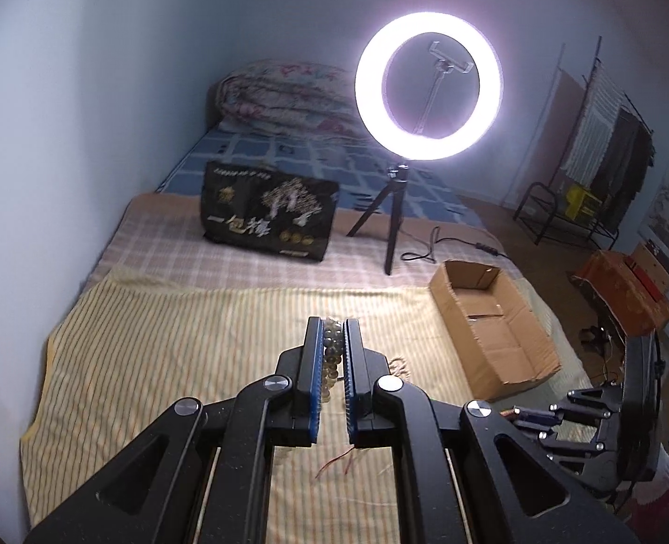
Input: how about the spot at pixel [444, 117], is it farther than 30 cm from the camera
(Y/N)
Output: Y
Input: What is the depth value of the spot at pixel [484, 74]? Report lengths in cm.
Output: Close to 34.8 cm.
Input: The spot at pixel [449, 344] from the spot at pixel [391, 354], distance? Report lengths in cm.
Output: Around 11.0 cm.
Input: How far does the spot at pixel [97, 235] lie from the point of view of this shot? Report lengths in cm.
Output: 38.1 cm.
Input: Need depth of the spot at pixel [402, 143] from the camera. Report lengths in cm.
Output: The depth is 43.4 cm.
